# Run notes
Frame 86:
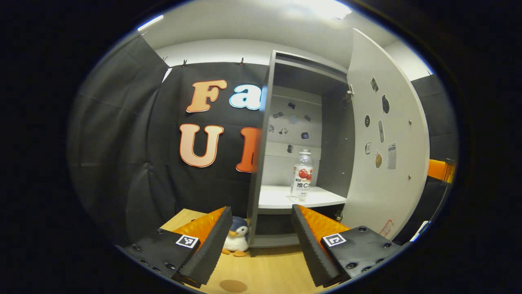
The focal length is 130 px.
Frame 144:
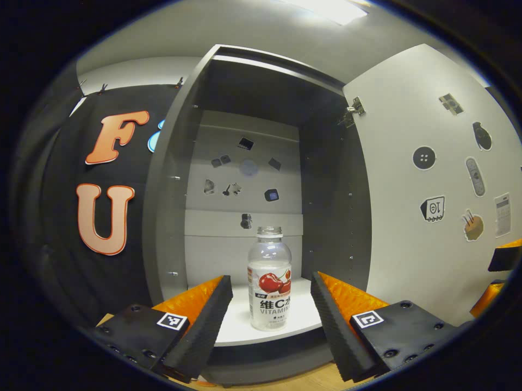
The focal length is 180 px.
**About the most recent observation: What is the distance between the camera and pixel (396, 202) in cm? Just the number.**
23.3

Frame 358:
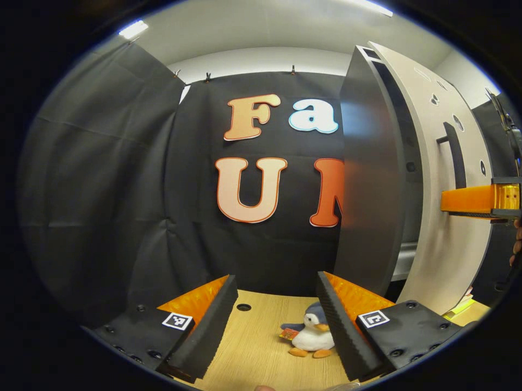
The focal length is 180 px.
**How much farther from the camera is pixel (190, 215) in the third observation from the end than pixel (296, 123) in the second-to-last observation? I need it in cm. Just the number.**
9.6

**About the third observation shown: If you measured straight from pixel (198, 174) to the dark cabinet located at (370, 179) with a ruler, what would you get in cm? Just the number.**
71.9

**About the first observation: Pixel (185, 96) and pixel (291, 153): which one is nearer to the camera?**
pixel (291, 153)

